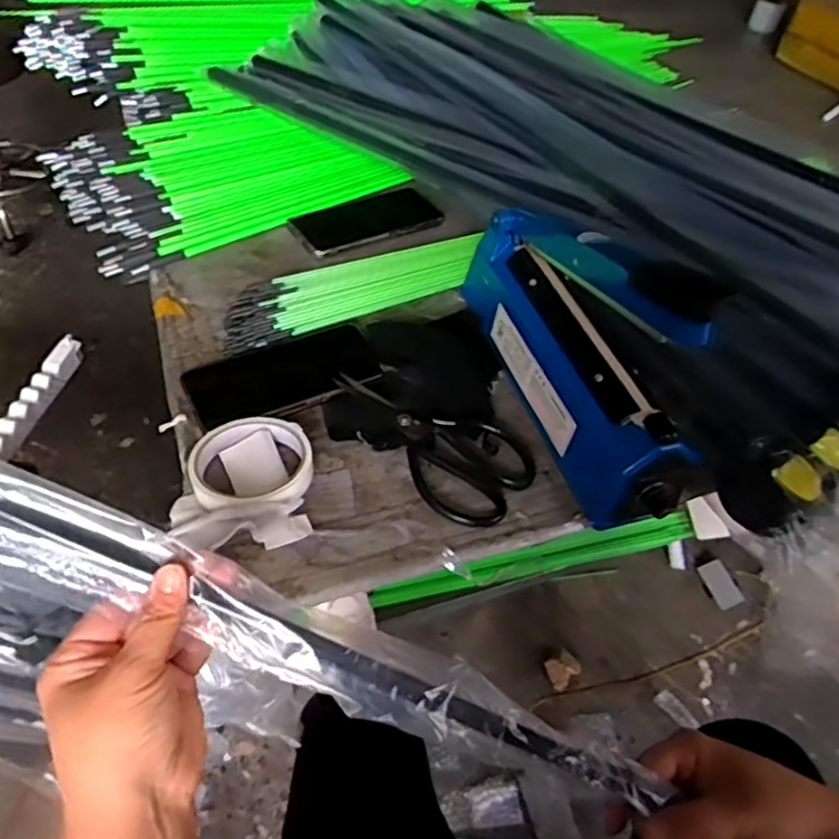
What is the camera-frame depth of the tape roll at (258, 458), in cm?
50.2
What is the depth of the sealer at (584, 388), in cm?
54.0
